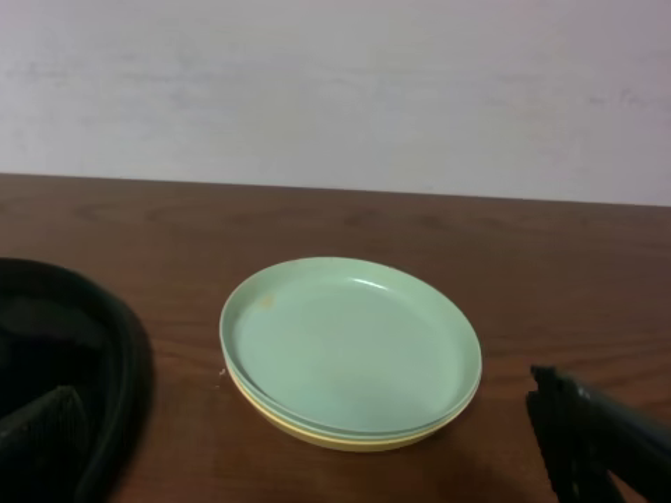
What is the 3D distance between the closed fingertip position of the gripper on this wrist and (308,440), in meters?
0.195

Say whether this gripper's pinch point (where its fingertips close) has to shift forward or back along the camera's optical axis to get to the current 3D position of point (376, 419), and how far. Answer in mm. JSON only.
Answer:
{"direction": "forward", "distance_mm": 203}

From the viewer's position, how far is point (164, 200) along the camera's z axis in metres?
0.568

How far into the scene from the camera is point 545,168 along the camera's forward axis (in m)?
0.609

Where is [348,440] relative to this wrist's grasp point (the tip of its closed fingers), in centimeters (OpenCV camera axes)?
(1.6, 7.4, 16.7)

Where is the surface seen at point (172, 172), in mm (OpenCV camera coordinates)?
(-227, -110, 613)

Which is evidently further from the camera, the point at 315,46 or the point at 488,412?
the point at 315,46

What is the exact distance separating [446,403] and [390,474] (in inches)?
2.54

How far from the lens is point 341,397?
0.311 metres

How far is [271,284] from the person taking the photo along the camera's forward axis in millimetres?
381

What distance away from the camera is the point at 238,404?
303 millimetres

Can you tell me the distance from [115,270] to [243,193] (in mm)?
218

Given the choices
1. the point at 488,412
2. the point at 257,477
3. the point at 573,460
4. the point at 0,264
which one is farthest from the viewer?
the point at 0,264

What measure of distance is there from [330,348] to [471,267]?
19.6 cm

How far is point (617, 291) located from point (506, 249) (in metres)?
0.108

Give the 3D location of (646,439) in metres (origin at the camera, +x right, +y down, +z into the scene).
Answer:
(0.045, 0.027, 0.070)

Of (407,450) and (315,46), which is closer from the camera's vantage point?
(407,450)

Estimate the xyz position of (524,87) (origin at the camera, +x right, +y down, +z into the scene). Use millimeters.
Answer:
(224, -196, 558)

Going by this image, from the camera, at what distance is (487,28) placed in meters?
0.525

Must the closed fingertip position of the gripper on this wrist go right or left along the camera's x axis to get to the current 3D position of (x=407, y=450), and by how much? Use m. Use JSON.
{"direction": "right", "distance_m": 0.053}

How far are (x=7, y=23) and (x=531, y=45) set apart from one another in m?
0.623

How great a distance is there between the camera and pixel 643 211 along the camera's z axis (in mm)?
616

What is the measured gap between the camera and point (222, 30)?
0.520m

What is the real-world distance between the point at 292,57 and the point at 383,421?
1.399 ft

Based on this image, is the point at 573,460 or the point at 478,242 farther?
the point at 478,242

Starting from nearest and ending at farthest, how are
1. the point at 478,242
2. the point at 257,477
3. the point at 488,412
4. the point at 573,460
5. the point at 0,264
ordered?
1. the point at 573,460
2. the point at 257,477
3. the point at 488,412
4. the point at 0,264
5. the point at 478,242

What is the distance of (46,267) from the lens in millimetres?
383
